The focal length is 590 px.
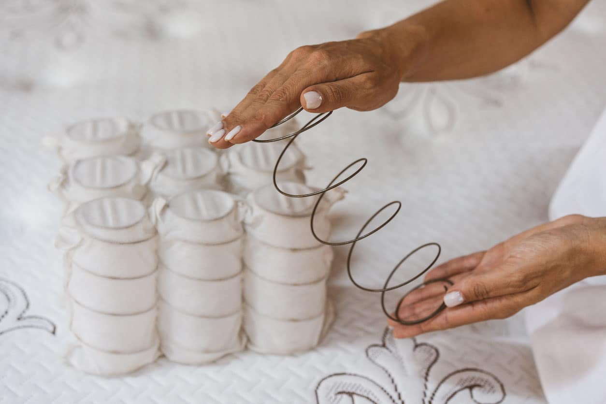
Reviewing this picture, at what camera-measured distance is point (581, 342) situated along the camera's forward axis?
0.58m

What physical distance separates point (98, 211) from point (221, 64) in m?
0.48

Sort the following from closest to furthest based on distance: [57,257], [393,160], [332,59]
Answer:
[332,59] → [57,257] → [393,160]

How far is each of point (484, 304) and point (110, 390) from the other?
1.15 feet

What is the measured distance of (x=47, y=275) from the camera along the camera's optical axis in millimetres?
674

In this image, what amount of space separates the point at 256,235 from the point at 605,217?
1.06ft

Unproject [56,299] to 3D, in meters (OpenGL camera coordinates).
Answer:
(-0.27, -0.11, -0.65)

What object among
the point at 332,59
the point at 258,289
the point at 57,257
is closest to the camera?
the point at 332,59

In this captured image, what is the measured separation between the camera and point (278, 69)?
496 millimetres

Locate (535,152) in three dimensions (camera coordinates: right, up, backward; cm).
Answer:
(36, 8, -92)

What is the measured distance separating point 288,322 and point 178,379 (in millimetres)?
119

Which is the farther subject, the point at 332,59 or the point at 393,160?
the point at 393,160

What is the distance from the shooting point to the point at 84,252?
528 millimetres

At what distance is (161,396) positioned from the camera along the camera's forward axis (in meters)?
0.55

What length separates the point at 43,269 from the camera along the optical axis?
0.68 m

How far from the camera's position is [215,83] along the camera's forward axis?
3.10ft

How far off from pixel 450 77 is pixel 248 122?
37cm

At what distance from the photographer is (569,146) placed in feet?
3.05

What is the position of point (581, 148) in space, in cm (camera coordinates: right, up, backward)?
(42, 8, -90)

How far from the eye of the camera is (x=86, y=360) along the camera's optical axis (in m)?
0.56

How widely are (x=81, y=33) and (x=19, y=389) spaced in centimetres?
63

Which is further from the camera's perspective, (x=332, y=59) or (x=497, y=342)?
(x=497, y=342)

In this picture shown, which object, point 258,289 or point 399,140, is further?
point 399,140
